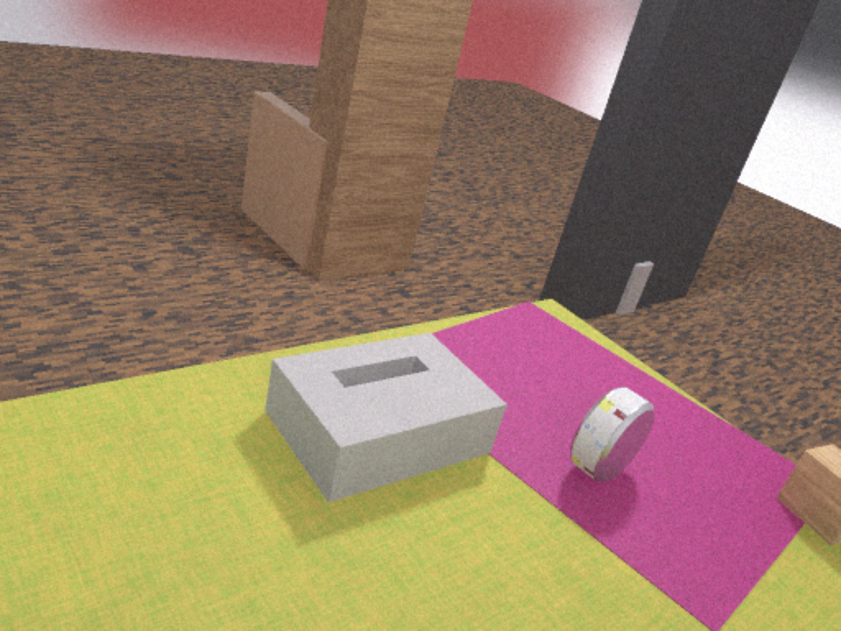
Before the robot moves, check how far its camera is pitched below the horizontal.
about 28°
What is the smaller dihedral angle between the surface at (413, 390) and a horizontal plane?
about 0°
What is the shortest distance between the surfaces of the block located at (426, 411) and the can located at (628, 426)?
about 6.5 cm
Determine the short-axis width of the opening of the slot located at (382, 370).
about 2.4 cm
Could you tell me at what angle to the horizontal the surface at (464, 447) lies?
about 90°
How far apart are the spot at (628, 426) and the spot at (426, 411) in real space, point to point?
about 17.5 cm
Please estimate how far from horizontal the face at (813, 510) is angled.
about 90°
